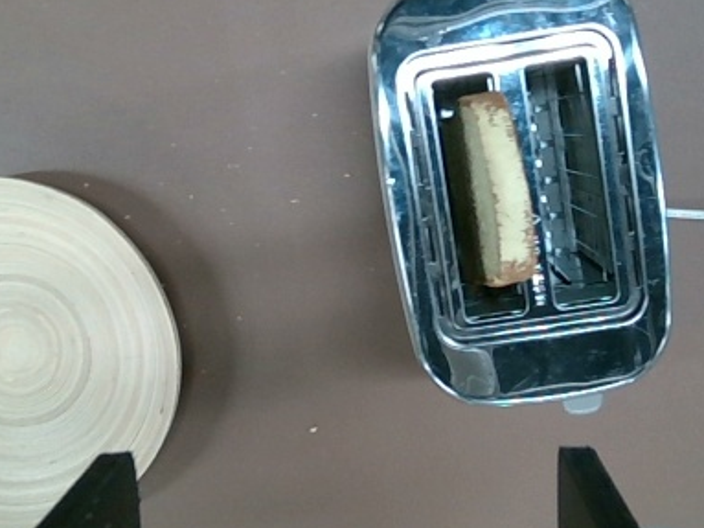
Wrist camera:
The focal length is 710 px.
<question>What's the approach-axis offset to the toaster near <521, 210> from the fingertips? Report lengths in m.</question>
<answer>around 0.194m</answer>
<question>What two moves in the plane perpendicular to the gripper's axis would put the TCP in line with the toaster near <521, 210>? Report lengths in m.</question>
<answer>right: 0.075m, then up: 0.034m</answer>
